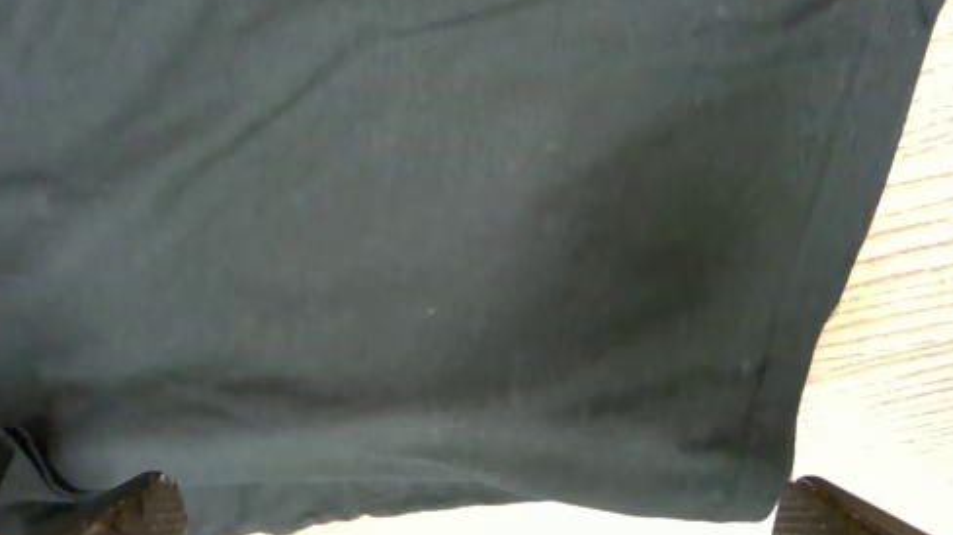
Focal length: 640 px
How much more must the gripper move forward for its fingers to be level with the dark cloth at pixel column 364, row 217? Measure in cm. 21.3
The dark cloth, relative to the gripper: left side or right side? left
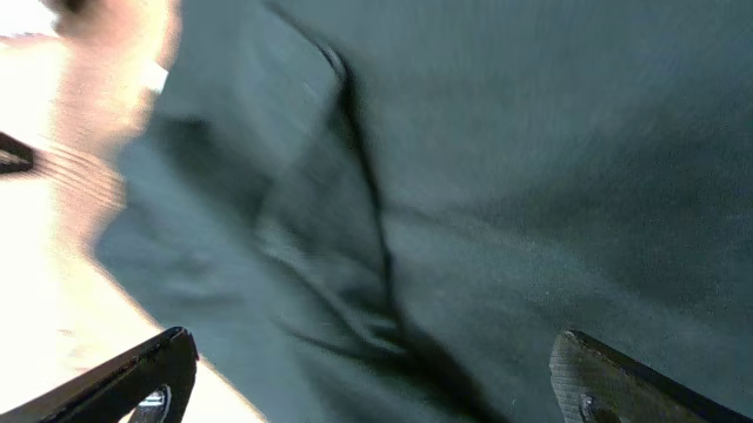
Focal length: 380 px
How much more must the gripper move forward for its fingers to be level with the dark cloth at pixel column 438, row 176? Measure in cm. 8.7
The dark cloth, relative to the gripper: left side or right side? right
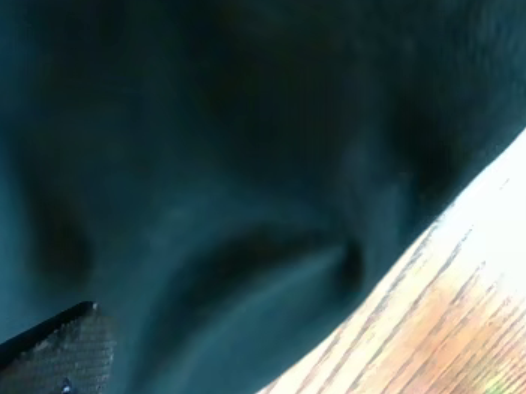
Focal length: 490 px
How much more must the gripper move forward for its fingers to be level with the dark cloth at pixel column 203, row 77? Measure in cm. 3.6
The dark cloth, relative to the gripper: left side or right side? left
